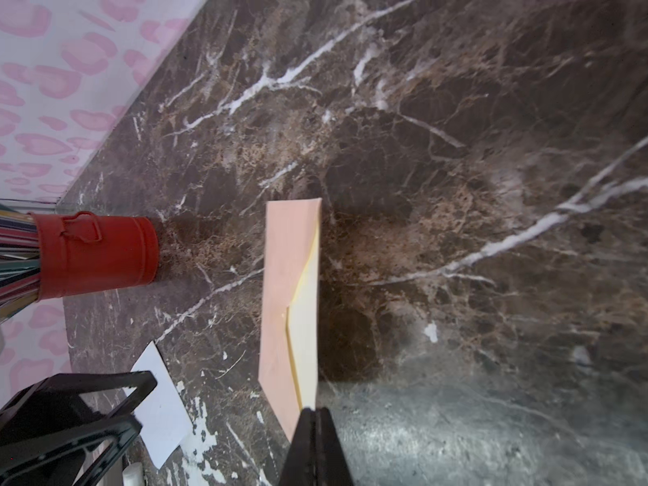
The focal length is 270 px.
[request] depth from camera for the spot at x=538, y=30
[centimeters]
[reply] 14.2 cm.
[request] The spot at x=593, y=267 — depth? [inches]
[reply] Roughly 5.3 in.
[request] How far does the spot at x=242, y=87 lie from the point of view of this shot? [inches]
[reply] The depth is 10.2 in.
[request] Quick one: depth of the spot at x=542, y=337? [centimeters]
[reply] That's 14.5 cm.
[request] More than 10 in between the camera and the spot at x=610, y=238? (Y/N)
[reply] N
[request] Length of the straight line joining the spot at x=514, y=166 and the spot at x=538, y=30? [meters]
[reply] roughly 0.063 m
